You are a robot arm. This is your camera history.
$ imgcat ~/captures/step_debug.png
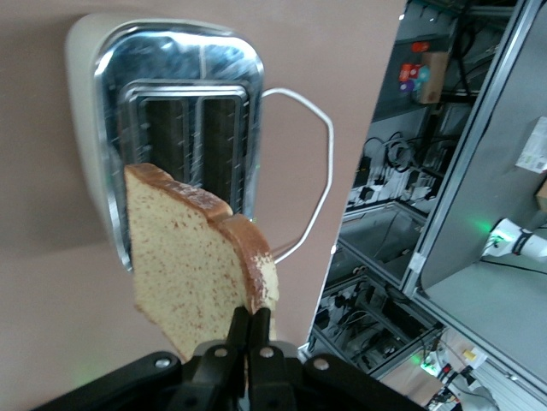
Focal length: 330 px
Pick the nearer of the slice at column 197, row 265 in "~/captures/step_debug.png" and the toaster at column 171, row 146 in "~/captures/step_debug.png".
slice
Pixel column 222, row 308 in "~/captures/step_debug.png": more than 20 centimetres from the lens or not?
Nope.
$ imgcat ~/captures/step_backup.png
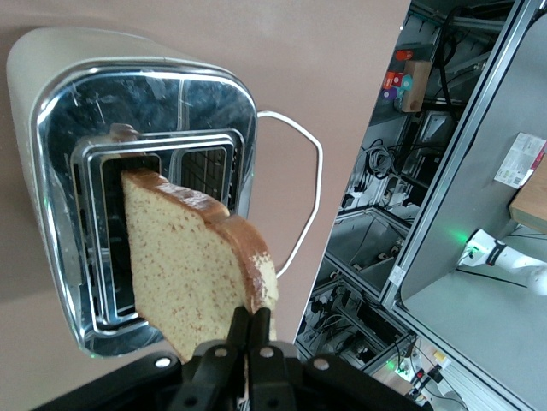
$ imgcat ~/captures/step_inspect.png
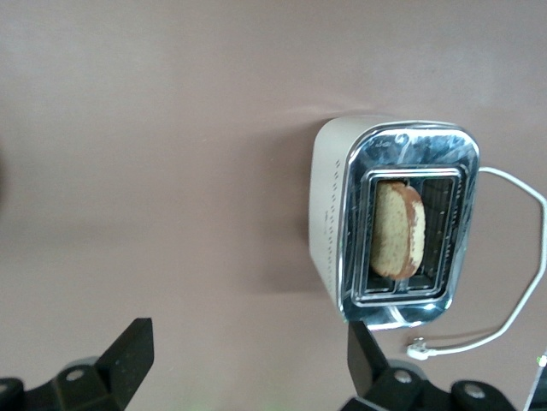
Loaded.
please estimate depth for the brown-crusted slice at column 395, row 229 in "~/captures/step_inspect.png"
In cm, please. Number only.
35.3
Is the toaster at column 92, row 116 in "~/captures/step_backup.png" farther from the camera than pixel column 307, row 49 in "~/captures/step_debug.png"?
Nope.
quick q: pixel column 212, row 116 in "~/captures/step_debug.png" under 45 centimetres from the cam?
Yep.
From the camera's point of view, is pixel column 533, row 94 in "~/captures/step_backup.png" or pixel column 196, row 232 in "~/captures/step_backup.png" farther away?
pixel column 533, row 94 in "~/captures/step_backup.png"
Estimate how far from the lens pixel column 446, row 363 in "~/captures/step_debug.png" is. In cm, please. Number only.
201.7
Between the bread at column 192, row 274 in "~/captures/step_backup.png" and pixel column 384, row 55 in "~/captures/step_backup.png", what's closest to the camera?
bread at column 192, row 274 in "~/captures/step_backup.png"
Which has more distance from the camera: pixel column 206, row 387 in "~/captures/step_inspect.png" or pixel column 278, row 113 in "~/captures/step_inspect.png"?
pixel column 206, row 387 in "~/captures/step_inspect.png"
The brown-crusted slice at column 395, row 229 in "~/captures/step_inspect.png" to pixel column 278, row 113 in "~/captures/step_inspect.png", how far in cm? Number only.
24.8
